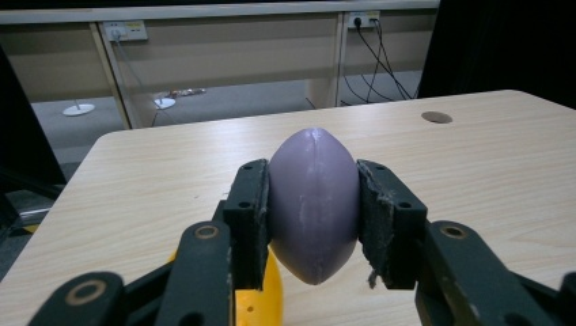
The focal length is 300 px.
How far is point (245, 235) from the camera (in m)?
0.07
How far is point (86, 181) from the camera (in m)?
0.35
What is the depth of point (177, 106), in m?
2.72
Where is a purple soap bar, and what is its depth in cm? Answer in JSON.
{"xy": [314, 184], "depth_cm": 8.3}
